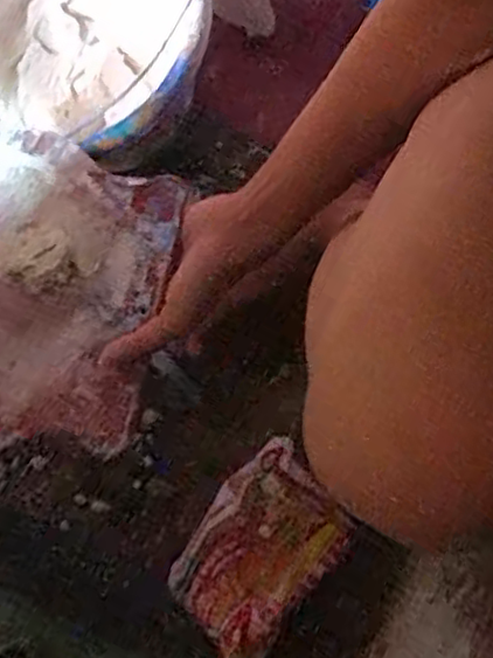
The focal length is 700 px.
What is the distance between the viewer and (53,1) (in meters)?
0.609

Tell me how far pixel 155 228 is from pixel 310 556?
0.270 metres

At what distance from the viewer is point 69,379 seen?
461mm

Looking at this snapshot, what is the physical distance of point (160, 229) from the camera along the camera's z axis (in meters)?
0.463

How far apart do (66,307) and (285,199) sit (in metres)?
0.155

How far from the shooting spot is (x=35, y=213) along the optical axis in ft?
1.538

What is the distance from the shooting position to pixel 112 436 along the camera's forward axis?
0.455m

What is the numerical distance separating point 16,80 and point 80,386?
32.5cm

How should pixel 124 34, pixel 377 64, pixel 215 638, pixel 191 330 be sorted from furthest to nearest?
pixel 124 34, pixel 215 638, pixel 191 330, pixel 377 64

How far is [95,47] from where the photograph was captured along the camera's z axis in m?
0.615

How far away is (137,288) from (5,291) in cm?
8.2

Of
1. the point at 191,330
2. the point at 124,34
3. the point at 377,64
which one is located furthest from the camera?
the point at 124,34

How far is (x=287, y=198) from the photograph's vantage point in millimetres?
416

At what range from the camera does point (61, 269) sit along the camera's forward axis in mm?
459

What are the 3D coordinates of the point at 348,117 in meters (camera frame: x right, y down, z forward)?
(0.058, -0.122, 0.389)

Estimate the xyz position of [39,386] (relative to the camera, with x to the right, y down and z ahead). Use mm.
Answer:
(-125, 32, 464)

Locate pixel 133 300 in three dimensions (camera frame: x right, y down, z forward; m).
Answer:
(-0.069, -0.020, 0.458)

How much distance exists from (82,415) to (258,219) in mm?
161

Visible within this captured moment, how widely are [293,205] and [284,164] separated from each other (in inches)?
0.99

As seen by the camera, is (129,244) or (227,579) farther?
(227,579)

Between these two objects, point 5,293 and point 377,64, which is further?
point 5,293

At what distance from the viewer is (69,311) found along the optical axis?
1.515 feet

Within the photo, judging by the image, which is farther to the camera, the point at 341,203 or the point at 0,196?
the point at 0,196
